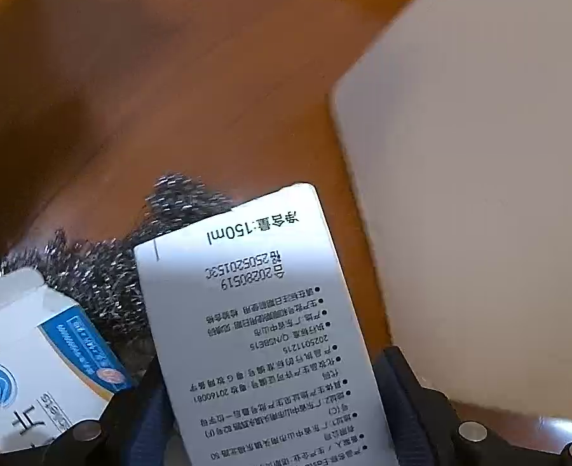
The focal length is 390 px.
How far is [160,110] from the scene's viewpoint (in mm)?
169

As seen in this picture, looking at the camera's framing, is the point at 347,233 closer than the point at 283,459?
No

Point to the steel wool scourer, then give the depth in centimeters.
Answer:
(105, 270), 13.8 centimeters

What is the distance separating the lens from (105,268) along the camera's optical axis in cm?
13.8

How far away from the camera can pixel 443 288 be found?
16.4 cm

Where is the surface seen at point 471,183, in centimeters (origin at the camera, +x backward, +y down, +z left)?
(-14.3, -2.1, -7.4)

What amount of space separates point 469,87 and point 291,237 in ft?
0.32

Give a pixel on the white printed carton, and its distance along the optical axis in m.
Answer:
(277, 360), 0.097 m

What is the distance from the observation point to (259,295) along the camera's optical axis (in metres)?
0.10

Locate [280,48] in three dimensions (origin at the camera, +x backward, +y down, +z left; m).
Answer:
(-0.206, -0.105, 0.003)

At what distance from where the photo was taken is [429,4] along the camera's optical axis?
149mm

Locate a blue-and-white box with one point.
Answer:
[29, 360]

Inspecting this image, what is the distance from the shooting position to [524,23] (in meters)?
0.10

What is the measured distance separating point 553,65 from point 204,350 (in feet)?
0.46

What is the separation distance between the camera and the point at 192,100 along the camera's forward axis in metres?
0.18

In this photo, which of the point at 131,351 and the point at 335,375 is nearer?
the point at 335,375

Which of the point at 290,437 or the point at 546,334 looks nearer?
the point at 290,437

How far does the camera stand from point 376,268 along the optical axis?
0.20m

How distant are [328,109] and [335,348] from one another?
5.75 inches

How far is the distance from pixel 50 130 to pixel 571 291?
213mm
